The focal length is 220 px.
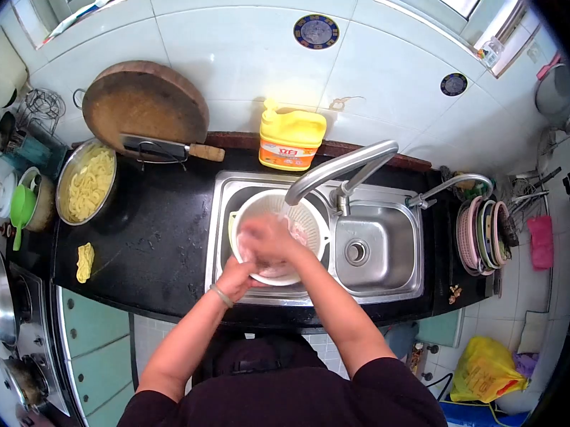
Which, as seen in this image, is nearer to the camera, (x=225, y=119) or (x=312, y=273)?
(x=312, y=273)

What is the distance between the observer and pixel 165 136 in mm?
461

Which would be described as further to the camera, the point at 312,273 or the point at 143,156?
the point at 143,156

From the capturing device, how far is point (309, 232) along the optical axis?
21.01 inches

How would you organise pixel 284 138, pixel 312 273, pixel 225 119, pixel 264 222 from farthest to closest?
pixel 225 119, pixel 284 138, pixel 264 222, pixel 312 273

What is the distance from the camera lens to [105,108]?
315mm

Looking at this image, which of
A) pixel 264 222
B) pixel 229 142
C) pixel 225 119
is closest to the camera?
pixel 264 222

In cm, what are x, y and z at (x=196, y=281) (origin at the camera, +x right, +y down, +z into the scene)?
(-23.3, 18.2, 52.7)

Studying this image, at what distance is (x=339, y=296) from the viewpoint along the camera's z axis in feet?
1.165

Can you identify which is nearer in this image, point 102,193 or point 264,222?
point 264,222

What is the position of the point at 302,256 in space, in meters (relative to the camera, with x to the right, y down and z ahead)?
(0.032, 0.078, 0.388)

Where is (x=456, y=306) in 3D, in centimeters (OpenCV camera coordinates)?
(66.8, 35.1, 58.7)

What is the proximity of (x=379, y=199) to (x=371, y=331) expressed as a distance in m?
0.463

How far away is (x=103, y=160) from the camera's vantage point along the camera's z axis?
0.515m

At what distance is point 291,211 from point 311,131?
8.02 inches

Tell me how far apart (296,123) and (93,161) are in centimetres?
66.6

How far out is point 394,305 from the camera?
58.2 cm

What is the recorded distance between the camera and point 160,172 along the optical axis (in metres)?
0.576

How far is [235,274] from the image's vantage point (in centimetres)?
39.2

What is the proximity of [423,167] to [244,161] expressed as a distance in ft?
2.098

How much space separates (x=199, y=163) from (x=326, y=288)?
0.492m

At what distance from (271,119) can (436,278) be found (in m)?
0.724

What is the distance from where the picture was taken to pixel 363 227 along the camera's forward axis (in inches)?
32.25
